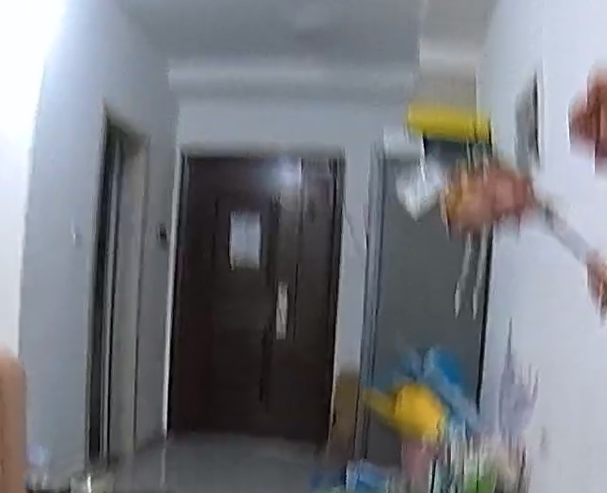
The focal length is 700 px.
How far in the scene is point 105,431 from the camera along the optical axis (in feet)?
12.791

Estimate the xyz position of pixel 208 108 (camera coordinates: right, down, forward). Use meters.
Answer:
(-0.687, -1.053, 5.152)

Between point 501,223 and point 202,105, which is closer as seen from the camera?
point 501,223

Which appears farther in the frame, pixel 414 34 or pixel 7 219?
pixel 414 34

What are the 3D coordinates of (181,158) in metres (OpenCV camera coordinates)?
(-0.886, -0.678, 5.159)

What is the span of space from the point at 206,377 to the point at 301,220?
1.331m

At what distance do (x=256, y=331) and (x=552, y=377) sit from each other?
327.4cm

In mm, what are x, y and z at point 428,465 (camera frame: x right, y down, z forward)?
(477, 799, 2489)

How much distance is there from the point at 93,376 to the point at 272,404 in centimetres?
158.1

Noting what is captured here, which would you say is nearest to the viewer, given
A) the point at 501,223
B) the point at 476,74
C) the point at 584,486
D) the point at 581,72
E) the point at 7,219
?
the point at 501,223

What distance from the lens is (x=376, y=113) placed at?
503.2cm

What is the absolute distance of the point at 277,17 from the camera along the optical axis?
4023mm

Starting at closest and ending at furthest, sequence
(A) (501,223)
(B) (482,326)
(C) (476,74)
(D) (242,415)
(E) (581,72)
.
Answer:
(A) (501,223) → (E) (581,72) → (B) (482,326) → (C) (476,74) → (D) (242,415)

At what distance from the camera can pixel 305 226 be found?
503.2cm

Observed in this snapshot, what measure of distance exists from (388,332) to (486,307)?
1.529ft

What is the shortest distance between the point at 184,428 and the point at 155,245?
4.476 feet

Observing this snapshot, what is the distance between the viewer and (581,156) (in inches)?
69.96

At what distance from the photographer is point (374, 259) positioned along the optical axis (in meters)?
3.186

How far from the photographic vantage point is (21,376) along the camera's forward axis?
70.3 cm

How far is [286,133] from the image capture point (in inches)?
200.65

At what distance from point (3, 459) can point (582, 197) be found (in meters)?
1.564

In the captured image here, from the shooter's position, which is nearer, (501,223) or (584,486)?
(501,223)

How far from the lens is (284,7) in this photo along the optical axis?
388.1 centimetres
